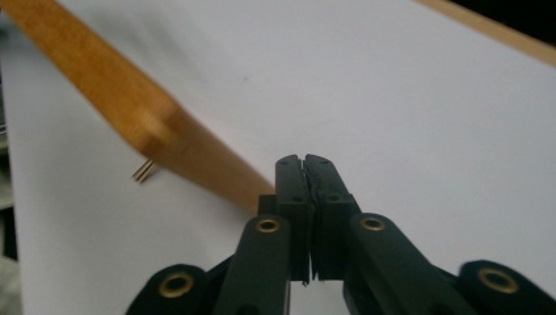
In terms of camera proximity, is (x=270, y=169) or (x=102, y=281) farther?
(x=270, y=169)

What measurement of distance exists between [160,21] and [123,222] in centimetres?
27.0

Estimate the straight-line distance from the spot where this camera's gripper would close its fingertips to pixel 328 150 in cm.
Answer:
12.4

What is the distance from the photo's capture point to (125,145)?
22.8cm

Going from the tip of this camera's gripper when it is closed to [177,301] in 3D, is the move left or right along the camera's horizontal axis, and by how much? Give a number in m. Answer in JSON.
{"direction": "left", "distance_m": 0.027}

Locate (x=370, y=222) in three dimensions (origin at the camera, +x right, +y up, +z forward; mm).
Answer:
(23, -16, 70)

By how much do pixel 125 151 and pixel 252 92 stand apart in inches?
4.81

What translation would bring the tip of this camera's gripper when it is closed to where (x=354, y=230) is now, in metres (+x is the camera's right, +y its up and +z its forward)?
(0.009, -0.010, -0.047)

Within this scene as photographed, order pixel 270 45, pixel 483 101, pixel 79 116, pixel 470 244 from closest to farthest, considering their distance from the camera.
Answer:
pixel 470 244 → pixel 79 116 → pixel 483 101 → pixel 270 45

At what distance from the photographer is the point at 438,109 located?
10.55 inches

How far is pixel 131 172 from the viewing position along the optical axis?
0.696 ft

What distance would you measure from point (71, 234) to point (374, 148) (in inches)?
8.88

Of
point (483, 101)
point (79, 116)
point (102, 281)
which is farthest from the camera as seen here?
point (483, 101)

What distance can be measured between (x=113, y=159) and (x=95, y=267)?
0.083 meters

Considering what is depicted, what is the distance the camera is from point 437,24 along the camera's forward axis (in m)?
0.376

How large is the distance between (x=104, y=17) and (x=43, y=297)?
0.326 metres

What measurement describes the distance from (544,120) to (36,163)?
437 mm

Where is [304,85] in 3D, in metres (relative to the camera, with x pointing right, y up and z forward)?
(0.027, 0.071, 0.283)

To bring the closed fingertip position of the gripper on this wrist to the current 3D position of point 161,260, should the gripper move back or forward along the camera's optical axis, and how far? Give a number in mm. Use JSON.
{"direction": "forward", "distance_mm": 61}

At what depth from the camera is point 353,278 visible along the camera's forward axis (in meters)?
0.066

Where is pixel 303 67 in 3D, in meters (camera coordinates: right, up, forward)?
(0.028, 0.095, 0.302)

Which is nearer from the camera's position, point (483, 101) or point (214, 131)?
point (214, 131)

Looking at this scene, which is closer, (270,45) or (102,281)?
(102,281)

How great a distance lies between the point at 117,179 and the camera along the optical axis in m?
0.208

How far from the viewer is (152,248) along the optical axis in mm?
177

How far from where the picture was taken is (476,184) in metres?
0.217

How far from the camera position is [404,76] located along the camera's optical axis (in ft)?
0.978
